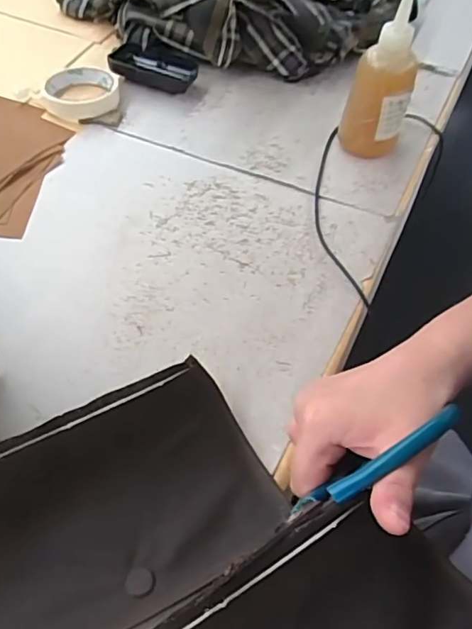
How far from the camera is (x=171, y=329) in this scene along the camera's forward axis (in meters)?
0.462

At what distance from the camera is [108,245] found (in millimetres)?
520

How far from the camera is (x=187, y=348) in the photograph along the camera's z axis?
1.485 feet

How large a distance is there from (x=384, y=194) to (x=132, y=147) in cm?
27.9

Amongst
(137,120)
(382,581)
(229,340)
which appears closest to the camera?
(382,581)

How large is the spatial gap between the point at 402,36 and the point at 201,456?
445mm

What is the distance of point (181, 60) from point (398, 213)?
33.8cm

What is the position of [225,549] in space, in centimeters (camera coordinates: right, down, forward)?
(-0.7, 15.5, 33.7)

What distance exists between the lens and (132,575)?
31.9cm

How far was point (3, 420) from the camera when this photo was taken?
1.295 ft

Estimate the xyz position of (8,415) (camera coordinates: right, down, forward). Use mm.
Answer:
(-178, 80, 398)

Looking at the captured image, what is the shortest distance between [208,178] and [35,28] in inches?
15.37

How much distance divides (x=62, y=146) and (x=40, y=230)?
0.134m

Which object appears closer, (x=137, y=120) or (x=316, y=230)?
(x=316, y=230)

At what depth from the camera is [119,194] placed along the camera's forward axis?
56.5 cm

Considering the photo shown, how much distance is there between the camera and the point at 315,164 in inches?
24.19

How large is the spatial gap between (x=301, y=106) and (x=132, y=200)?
0.851ft

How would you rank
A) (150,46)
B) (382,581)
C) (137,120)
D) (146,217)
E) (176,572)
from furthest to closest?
(150,46) → (137,120) → (146,217) → (176,572) → (382,581)

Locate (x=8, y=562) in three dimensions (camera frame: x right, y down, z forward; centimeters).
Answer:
(-14.6, 15.9, 31.6)

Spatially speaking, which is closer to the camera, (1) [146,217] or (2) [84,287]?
(2) [84,287]

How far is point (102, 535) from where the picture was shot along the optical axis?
33.3cm

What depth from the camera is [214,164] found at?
23.87 inches
